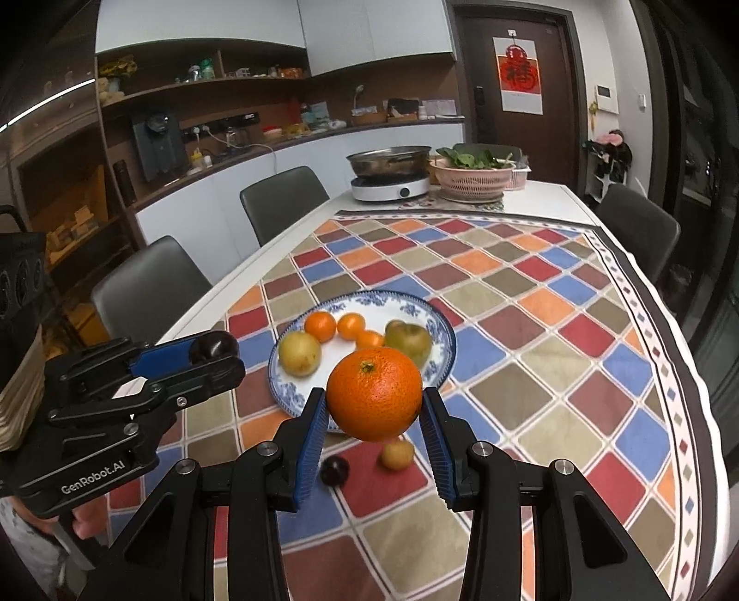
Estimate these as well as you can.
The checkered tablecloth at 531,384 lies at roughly 10.1 in from the camera.
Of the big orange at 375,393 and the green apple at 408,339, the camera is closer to the big orange.
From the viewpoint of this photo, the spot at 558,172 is 67.5 in away.
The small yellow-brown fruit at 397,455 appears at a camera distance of 8.1 in.
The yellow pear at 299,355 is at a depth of 11.4 in.
